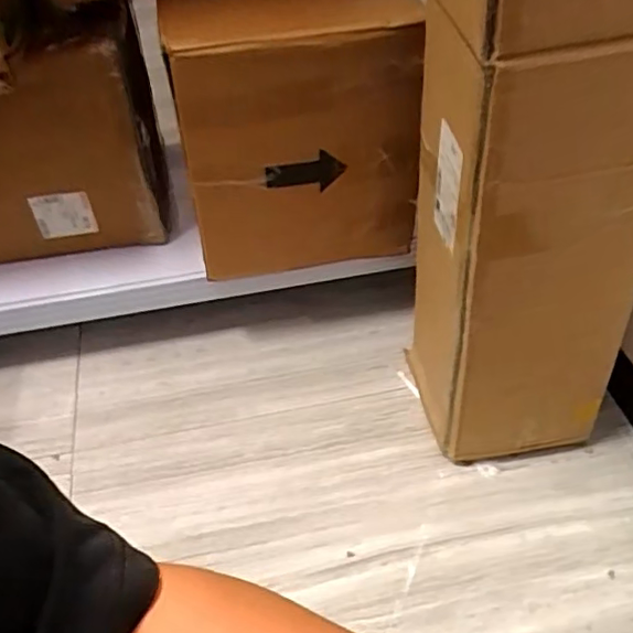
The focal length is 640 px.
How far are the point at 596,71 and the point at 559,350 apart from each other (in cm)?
31.1

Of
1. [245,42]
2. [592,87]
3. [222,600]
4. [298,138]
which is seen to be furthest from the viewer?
[298,138]

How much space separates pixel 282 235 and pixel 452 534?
0.447 metres

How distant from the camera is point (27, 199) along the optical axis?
2.925 ft

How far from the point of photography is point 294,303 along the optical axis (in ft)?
3.539

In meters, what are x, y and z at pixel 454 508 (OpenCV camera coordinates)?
(0.178, 0.248, 0.822)

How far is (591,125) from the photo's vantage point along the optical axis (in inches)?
21.44

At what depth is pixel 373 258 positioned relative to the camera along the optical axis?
95.4cm

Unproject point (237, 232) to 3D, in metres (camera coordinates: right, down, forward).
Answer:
(-0.107, -0.115, 0.868)

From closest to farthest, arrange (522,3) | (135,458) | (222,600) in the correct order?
(222,600), (522,3), (135,458)

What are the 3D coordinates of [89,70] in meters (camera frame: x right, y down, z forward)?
(-0.269, -0.292, 0.760)

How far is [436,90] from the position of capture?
715 millimetres

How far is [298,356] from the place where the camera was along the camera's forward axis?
100.9 centimetres

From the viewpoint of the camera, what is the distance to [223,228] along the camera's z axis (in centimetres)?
86.0

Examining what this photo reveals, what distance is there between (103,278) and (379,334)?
439 millimetres

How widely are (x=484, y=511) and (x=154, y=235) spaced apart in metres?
0.614

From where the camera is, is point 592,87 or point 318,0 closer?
point 592,87

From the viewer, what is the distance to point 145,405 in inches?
37.40

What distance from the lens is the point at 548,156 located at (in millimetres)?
551

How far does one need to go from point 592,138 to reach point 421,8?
28.2 centimetres

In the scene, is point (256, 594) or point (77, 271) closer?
point (256, 594)

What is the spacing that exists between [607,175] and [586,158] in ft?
0.112

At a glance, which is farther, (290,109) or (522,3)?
(290,109)
